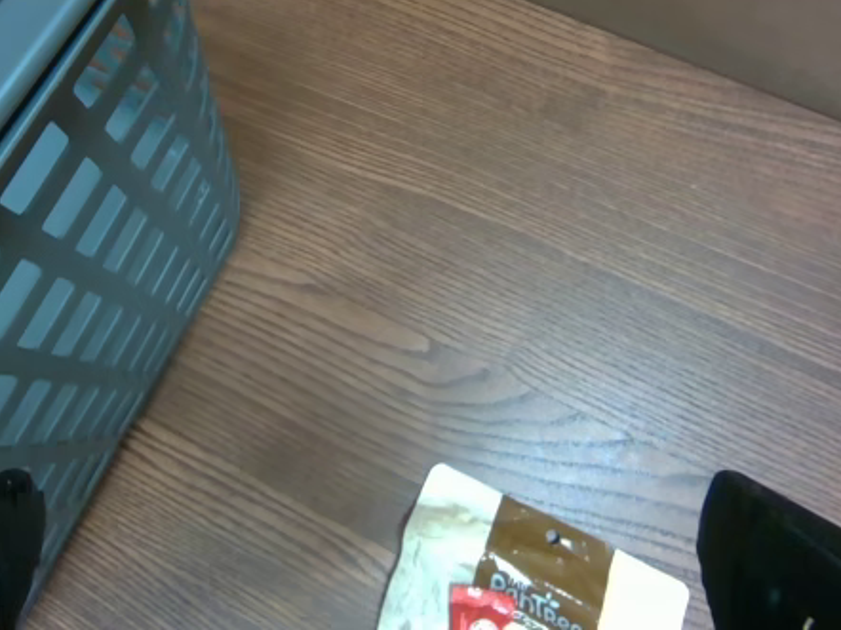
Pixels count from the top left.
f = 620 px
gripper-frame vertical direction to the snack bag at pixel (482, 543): down
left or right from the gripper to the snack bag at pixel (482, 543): right
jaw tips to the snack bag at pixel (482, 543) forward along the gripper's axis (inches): 7.0
